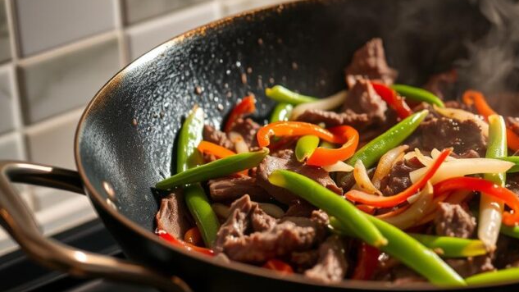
Operator: Which is the closer of the two, the sliced onion located at column 463, row 168 or the wok interior?
Robot: The sliced onion.
Operator: Does the green bell pepper strip located at column 196, row 189 measure less than 3 cm from side to side? (yes/no)
Robot: Yes.
